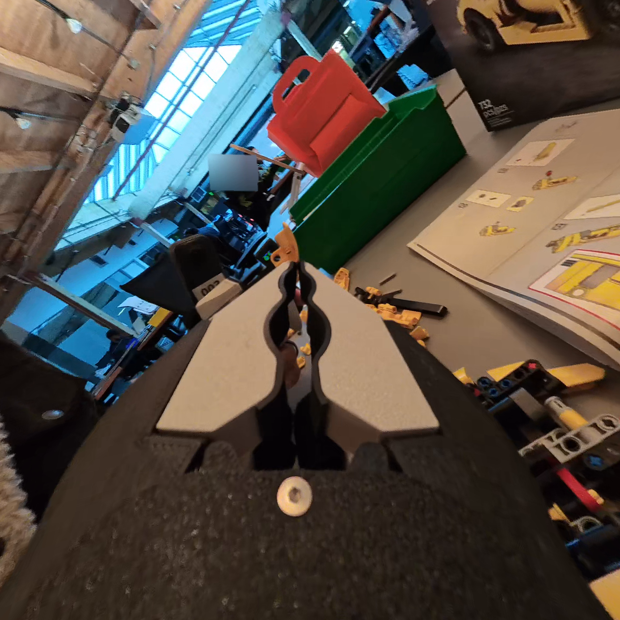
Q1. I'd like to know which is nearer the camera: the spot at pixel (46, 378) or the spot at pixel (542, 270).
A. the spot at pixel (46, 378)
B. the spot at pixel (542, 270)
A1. B

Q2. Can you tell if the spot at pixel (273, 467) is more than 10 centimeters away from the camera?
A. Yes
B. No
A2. A

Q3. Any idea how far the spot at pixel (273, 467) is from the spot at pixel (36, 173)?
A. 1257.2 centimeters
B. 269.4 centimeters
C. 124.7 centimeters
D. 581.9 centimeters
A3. D

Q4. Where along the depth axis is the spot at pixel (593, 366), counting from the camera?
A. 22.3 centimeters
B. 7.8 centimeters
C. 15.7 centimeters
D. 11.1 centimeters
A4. C

